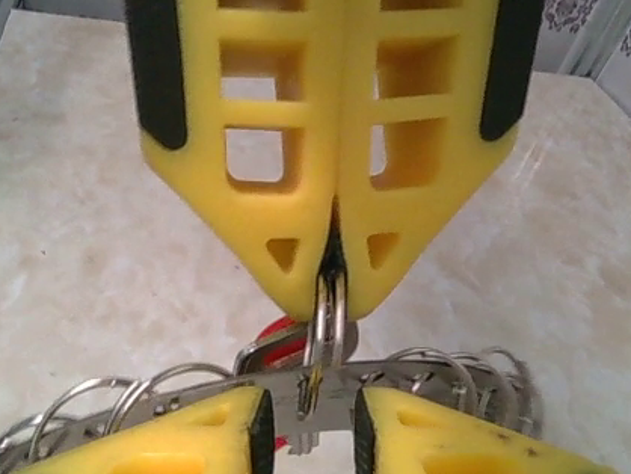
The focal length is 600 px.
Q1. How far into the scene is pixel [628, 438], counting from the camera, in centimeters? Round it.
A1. Roughly 38 cm

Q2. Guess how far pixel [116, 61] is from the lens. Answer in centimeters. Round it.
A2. Roughly 54 cm

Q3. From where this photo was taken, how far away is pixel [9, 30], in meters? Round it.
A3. Roughly 0.54 m

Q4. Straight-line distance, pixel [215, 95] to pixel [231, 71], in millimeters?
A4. Roughly 11 mm

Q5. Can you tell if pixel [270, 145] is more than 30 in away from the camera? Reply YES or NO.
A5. NO

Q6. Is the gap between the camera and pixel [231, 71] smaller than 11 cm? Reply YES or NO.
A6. YES

